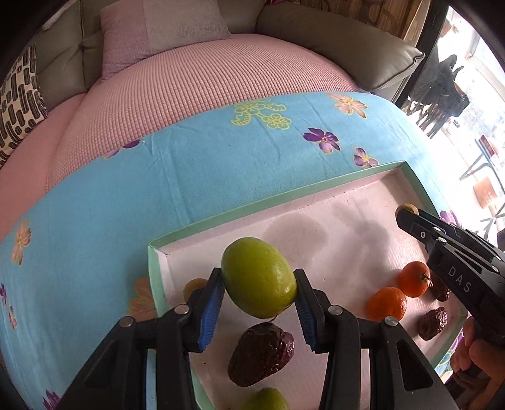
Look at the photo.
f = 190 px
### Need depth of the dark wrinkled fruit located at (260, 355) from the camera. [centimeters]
around 10.0 cm

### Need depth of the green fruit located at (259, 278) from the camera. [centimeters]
around 9.4 cm

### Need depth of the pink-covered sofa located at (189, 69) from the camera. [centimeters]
around 27.7 cm

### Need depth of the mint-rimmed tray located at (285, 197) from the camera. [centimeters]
around 15.5 cm

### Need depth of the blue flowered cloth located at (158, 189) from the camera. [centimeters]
around 17.8 cm

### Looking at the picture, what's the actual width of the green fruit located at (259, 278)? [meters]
around 0.048 m

